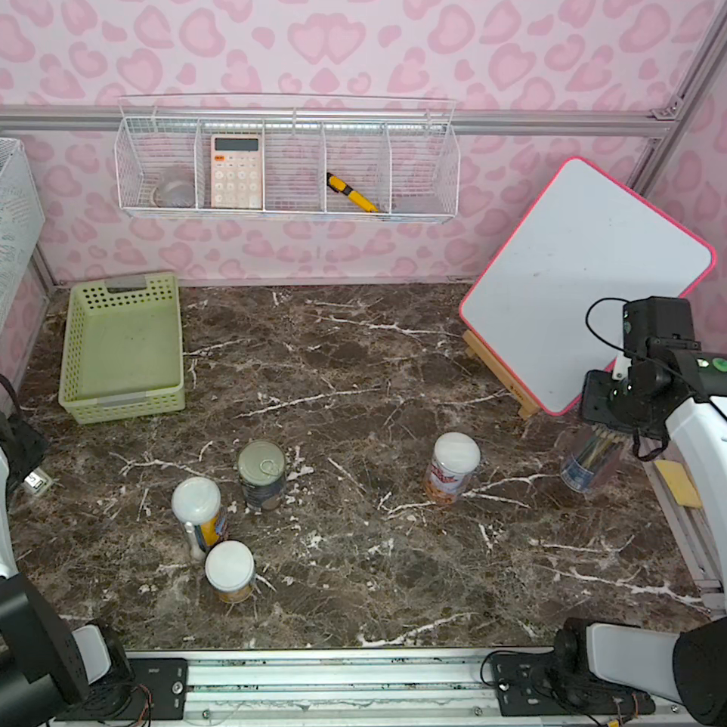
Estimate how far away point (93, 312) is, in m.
1.173
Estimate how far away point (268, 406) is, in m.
1.033
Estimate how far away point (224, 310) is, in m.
1.193
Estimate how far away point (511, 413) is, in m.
1.020
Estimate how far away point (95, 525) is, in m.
0.898
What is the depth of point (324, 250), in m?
1.214
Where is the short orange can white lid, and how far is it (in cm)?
(230, 564), 78.7 cm
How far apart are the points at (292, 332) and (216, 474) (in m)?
0.335
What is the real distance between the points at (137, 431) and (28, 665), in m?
0.602
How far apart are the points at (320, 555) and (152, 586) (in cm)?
25.4
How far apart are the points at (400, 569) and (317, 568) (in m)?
0.124
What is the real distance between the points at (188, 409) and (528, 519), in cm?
60.1
